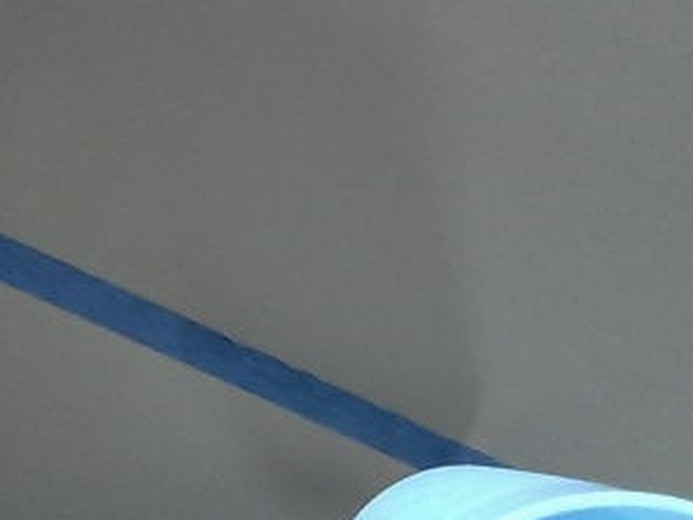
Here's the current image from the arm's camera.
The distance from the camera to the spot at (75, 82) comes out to 232 millimetres.
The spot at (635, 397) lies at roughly 271 millimetres from the camera.
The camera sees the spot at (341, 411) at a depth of 256 millimetres.
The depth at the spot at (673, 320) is 271 millimetres.
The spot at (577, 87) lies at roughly 257 millimetres from the camera.
